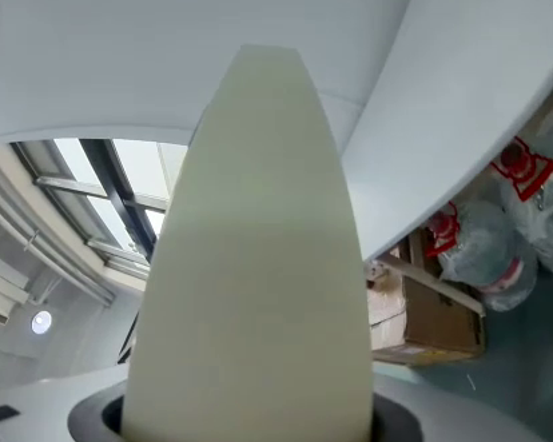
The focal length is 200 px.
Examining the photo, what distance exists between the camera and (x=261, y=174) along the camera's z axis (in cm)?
8.2

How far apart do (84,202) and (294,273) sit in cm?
381.3

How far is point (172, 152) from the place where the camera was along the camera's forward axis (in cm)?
153.5

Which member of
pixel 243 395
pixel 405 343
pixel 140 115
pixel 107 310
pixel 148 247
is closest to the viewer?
pixel 243 395

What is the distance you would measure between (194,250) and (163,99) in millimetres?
1173

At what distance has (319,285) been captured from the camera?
63 millimetres

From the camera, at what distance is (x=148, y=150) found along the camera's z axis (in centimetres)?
154.8

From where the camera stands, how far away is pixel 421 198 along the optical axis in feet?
0.95

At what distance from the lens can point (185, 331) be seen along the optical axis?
4.8 centimetres

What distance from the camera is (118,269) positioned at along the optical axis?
12.703ft

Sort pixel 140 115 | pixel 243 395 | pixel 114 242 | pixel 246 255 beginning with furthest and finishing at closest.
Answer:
pixel 114 242
pixel 140 115
pixel 246 255
pixel 243 395

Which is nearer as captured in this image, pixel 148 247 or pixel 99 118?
pixel 99 118

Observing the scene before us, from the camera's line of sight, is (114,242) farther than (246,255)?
Yes

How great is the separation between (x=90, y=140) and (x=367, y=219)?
221.6cm

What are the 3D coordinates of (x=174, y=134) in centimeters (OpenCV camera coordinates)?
(-54.0, -49.8, 100.7)

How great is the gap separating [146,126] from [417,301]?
150.4cm

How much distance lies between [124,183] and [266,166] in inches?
96.03

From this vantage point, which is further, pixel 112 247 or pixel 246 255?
pixel 112 247

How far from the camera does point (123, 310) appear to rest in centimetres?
418.3

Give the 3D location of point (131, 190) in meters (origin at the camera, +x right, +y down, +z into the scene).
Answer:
(-1.608, -0.409, 1.947)

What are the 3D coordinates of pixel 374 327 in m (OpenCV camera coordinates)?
(0.375, 0.375, 0.655)

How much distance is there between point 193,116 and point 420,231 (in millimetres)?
1152

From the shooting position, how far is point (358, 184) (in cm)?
61.2
